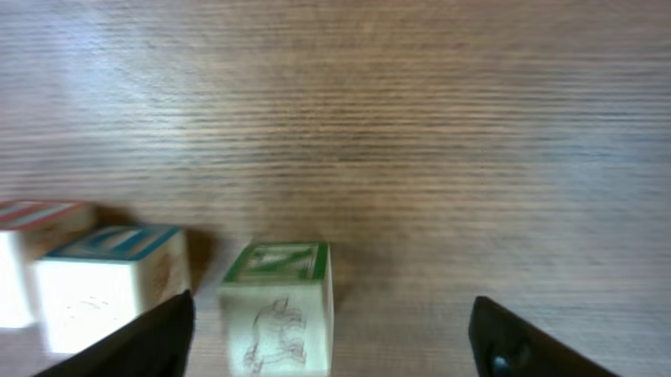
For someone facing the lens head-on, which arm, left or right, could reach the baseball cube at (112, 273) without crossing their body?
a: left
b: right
b
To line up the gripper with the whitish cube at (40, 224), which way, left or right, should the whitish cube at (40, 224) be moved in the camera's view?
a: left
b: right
b
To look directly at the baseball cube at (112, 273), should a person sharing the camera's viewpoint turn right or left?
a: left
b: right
a
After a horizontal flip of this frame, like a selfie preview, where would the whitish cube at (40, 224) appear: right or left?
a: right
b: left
a
